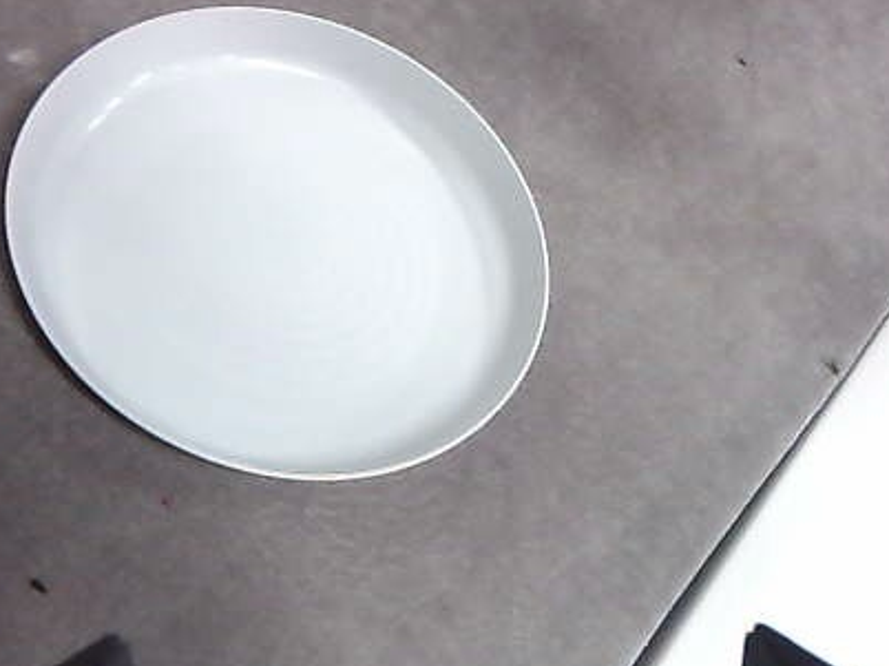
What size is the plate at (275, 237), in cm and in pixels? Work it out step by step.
Actual size: about 18.8 cm
Edge pixels: (27, 118), (527, 369)
Size in pixels = sqrt((527 - 27)^2 + (369 - 118)^2) = 559 px
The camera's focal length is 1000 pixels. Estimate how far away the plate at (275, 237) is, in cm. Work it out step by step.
Distance = focal length * actual size / size in pixels = 1000 * 18.8 / 559 = 33.6 cm
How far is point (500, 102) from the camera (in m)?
0.424
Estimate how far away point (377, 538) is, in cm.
33.0
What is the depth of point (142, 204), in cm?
34.5
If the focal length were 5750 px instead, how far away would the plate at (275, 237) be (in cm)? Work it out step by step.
Distance = focal length * actual size / size in pixels = 5750 * 18.8 / 559 = 193.4 cm
